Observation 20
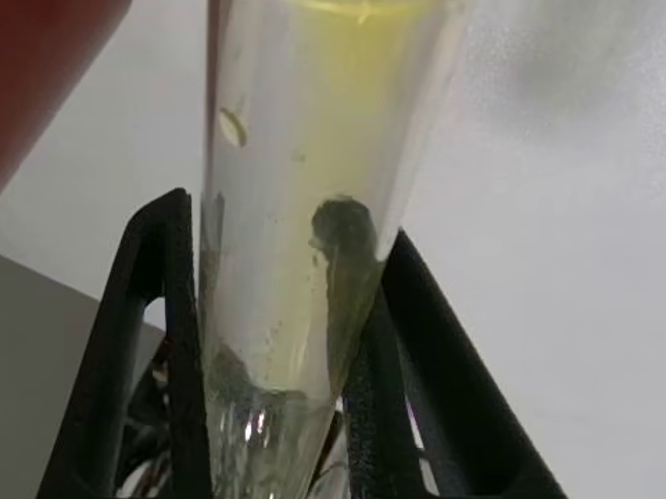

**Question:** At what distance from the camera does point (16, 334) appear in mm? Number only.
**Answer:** 628

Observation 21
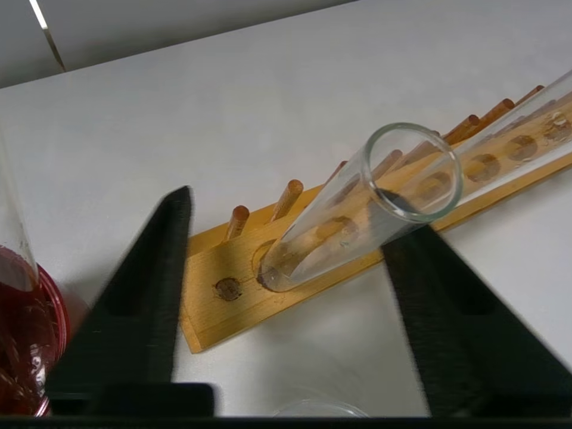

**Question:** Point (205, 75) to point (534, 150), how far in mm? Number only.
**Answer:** 224

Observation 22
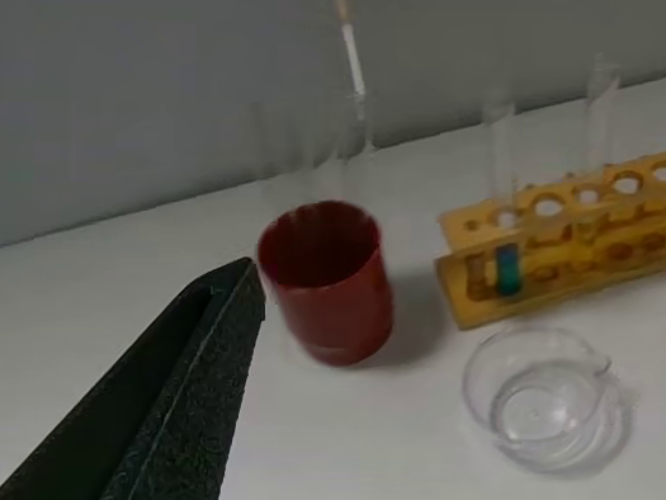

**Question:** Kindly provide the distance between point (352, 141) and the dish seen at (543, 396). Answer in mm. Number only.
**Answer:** 311

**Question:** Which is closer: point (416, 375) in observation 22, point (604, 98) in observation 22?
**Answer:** point (416, 375) in observation 22

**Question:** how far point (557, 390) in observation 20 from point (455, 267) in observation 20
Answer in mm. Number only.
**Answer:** 70

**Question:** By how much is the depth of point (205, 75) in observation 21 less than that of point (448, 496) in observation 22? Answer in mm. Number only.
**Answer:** 195

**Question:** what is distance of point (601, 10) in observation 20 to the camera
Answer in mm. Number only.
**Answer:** 180

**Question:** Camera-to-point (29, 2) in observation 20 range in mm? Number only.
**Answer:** 153

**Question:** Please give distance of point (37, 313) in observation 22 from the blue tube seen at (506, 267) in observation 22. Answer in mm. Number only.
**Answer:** 355

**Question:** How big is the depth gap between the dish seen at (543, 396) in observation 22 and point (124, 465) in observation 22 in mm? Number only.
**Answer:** 432

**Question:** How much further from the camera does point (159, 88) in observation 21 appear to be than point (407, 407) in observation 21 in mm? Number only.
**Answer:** 48

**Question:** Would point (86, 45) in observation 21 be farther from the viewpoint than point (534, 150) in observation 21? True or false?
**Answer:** true

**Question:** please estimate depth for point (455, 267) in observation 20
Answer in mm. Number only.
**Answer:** 287

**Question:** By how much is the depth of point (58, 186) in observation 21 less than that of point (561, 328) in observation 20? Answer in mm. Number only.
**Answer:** 50

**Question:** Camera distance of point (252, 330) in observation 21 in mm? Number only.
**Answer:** 233

